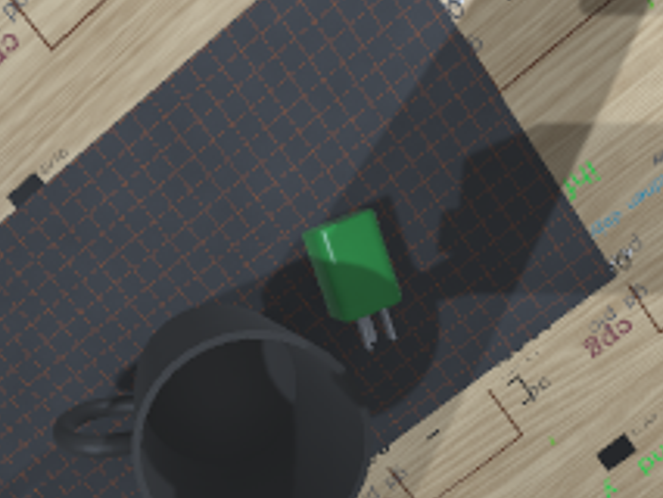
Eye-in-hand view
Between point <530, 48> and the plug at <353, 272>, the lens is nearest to the plug at <353, 272>.
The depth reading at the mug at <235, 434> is 33.8 centimeters.
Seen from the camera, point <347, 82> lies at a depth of 35.8 centimeters.
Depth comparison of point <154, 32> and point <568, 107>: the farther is point <568, 107>.
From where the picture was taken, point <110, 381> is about 32.2 centimeters away.
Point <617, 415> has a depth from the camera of 40.5 centimeters.
